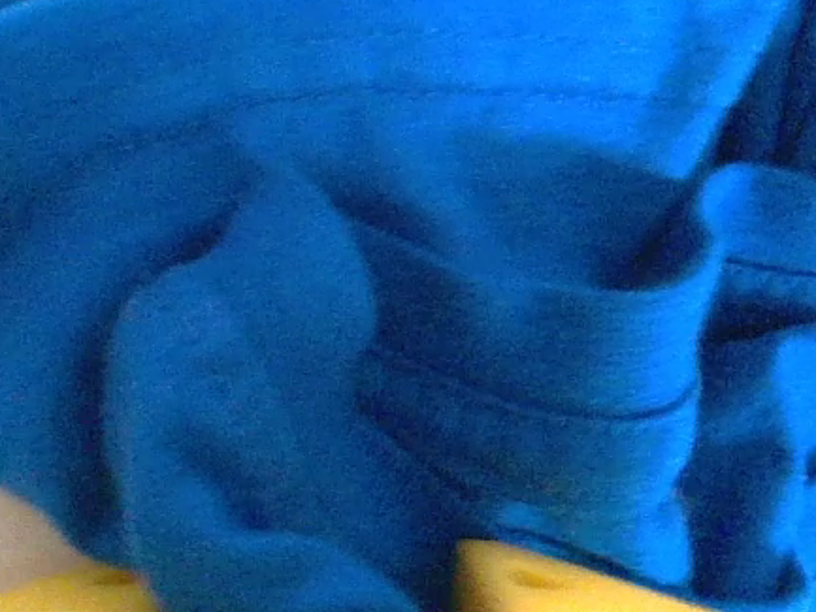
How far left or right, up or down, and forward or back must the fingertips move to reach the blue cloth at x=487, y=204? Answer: In the tool frame, the blue cloth is offset from the fingertips by 2.1 centimetres right, 4.0 centimetres up and 2.7 centimetres forward.
